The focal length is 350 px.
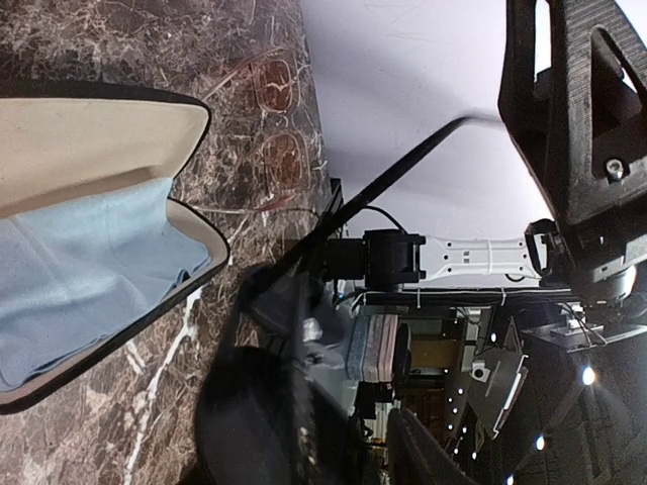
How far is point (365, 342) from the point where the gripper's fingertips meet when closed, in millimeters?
695

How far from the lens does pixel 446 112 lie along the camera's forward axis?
0.568 m

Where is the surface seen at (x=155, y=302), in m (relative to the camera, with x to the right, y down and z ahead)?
(-0.062, 0.023, 0.123)

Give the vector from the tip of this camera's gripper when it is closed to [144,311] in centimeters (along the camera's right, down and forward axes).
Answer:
(-6.6, -2.9, 2.5)

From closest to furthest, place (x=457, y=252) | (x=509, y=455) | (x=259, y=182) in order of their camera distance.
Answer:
(x=259, y=182) → (x=457, y=252) → (x=509, y=455)

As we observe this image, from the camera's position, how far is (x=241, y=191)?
11.74 inches

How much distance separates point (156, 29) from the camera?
178mm

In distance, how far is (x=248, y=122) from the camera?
309mm

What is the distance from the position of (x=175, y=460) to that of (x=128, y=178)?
18.4 cm

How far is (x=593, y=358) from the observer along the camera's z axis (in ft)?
9.048

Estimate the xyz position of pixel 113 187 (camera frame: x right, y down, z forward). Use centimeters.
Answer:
(-9.6, -2.7, 14.5)

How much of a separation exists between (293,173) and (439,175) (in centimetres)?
33.9

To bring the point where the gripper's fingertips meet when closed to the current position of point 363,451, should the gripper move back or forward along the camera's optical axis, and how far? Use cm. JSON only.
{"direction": "back", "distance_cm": 2.3}

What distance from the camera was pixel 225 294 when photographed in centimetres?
27.2

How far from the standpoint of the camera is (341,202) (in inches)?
27.16

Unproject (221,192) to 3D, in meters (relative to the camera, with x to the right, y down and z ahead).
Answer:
(-0.074, -0.041, 0.267)

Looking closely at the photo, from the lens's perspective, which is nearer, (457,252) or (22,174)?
(22,174)

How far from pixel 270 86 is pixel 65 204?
29.2 cm

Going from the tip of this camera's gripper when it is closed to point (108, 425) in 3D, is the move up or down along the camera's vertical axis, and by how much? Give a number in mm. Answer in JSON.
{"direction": "down", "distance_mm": 43}

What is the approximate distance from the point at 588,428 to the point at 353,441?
14.077 ft

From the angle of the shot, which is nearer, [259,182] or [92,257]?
[92,257]

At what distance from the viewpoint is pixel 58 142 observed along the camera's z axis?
0.336ft

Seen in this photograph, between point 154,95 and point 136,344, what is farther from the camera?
point 136,344

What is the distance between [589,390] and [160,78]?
431.6 centimetres

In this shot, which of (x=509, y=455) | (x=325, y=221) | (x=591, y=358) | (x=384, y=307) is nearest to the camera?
(x=325, y=221)

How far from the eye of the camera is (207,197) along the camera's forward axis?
249mm

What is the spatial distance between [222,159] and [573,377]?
14.436 feet
